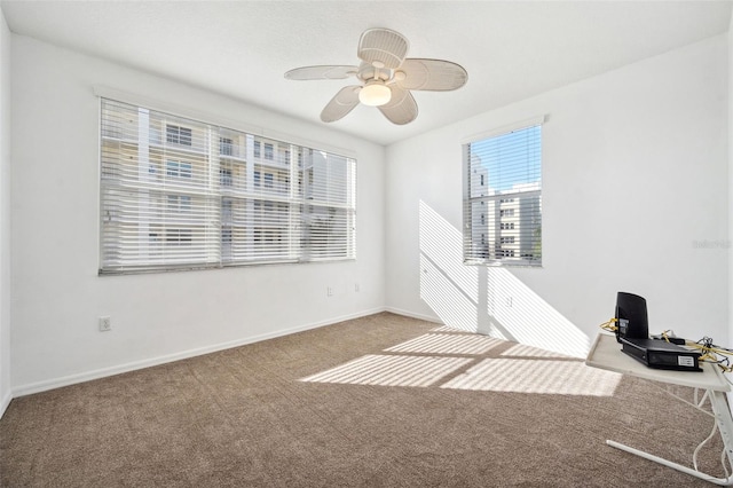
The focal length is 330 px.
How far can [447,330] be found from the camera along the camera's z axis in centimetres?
417

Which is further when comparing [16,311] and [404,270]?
[404,270]

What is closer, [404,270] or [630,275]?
[630,275]

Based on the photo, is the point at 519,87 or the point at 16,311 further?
the point at 519,87

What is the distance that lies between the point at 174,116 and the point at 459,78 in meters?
2.65

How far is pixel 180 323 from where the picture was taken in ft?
10.4

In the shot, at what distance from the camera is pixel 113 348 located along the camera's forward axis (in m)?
2.79

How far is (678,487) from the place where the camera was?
4.89ft

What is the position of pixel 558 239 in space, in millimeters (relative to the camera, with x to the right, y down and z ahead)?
(1939, -41, 3359)

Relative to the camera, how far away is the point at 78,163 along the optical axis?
266cm

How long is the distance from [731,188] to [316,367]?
340cm

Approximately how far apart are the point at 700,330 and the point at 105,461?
403cm

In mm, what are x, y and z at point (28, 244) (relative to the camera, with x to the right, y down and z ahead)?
(-2488, 4, 2443)

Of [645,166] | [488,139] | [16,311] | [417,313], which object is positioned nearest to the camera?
[16,311]

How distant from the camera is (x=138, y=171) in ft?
9.71

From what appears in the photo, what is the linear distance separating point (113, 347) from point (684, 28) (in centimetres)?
504

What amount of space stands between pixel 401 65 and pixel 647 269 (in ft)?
8.68

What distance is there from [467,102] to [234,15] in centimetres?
242

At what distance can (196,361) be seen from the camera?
3.11 meters

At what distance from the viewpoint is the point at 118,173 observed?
2.87 meters

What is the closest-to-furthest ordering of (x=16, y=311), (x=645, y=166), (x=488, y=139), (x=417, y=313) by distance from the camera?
(x=16, y=311) < (x=645, y=166) < (x=488, y=139) < (x=417, y=313)

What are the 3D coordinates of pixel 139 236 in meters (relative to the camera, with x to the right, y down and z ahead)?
(-2.03, -0.07, 2.97)

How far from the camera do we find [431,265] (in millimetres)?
4582
